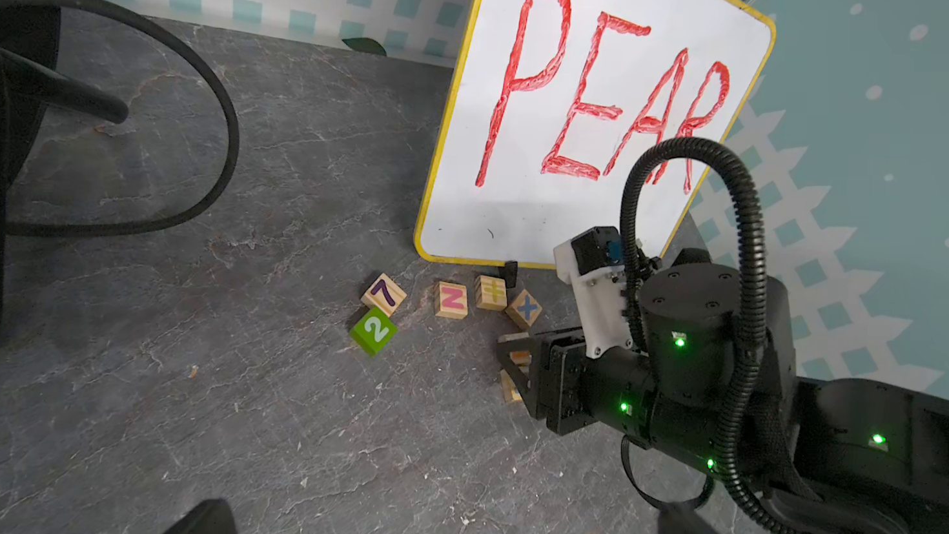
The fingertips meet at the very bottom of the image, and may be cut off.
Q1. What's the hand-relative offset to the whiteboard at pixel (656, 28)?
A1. 19.4 centimetres right, then 10.3 centimetres up, then 37.9 centimetres forward

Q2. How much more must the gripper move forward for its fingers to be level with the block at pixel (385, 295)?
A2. 28.4 centimetres

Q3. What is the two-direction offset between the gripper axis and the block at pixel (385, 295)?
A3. 4.9 centimetres left, then 9.9 centimetres down

